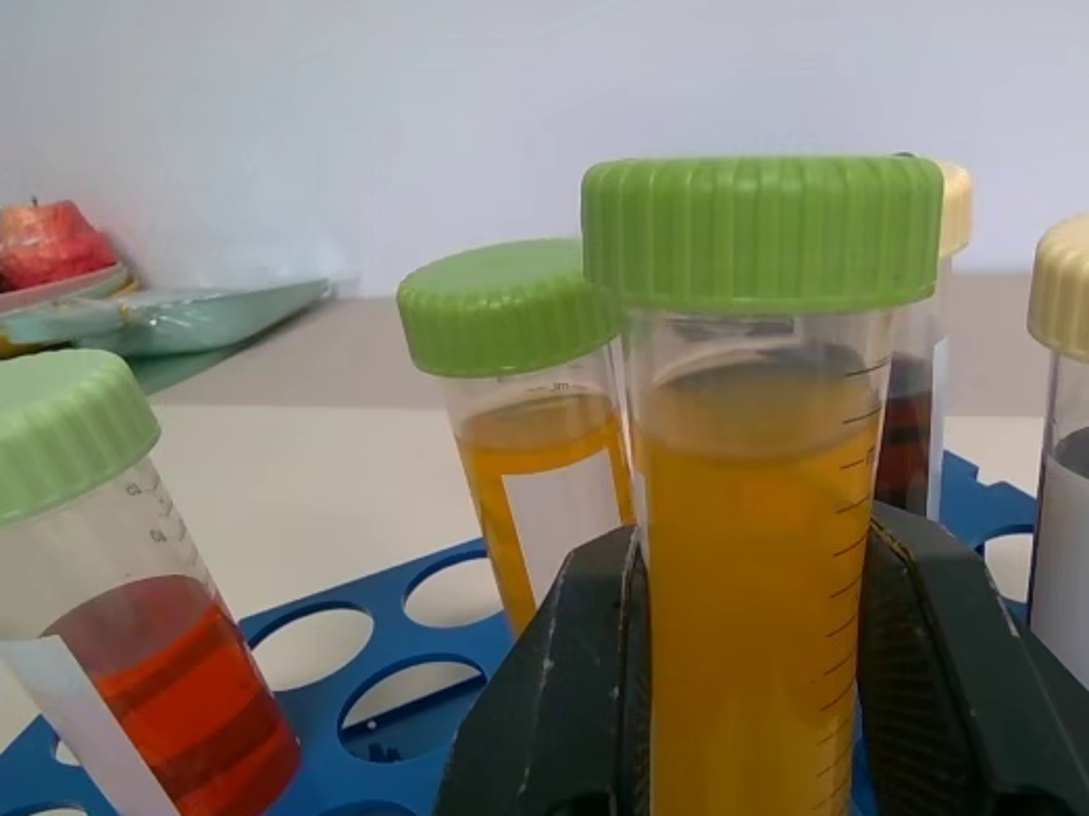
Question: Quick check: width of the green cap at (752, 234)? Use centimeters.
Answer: 1.2cm wide.

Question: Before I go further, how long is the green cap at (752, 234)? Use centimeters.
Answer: 3.1cm, roughly.

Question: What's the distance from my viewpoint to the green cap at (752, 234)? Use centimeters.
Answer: About 6.6cm from the camera.

